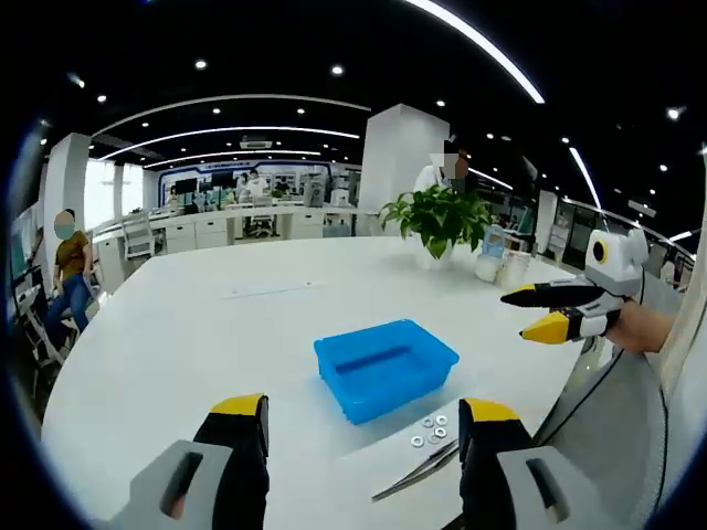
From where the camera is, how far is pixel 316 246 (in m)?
1.009

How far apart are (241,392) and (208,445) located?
253mm

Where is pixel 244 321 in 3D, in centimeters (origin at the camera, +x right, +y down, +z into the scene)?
(-24.2, 7.1, 41.5)

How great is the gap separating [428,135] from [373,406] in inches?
135.35

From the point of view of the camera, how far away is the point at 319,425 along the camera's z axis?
0.235 m

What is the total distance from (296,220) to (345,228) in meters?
1.296

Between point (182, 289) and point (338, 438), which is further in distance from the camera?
point (182, 289)

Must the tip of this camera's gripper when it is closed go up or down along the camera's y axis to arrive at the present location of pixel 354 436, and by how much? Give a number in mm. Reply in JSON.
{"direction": "down", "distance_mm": 112}

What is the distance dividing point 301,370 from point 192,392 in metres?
0.171

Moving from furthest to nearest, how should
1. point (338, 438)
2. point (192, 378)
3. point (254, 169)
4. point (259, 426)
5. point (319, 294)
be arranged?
point (254, 169), point (319, 294), point (192, 378), point (338, 438), point (259, 426)

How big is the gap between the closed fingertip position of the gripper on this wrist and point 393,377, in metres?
0.221

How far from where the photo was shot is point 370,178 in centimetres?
323.3

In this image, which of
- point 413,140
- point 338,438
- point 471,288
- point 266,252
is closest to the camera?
point 338,438

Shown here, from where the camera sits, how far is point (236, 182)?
14.060ft

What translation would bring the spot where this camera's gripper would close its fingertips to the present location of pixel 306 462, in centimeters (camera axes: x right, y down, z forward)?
(-6.6, 12.4, 7.0)

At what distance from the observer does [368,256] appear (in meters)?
0.919

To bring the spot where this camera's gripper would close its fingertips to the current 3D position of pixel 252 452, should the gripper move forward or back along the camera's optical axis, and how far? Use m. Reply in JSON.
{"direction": "back", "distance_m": 0.058}

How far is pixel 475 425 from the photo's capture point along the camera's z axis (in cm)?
7.5

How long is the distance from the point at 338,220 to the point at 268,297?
3.600 m

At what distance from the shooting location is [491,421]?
0.248ft

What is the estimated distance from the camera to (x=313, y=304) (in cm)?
51.6

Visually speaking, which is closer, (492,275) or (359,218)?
(492,275)

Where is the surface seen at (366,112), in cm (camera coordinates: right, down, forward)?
(-0.9, -322.8, 344.9)

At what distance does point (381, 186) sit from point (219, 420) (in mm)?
3271

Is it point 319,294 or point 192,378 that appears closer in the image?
point 192,378

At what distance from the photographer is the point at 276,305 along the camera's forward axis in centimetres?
49.3

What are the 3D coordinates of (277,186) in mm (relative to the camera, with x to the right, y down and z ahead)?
(-2194, -2471, 5091)
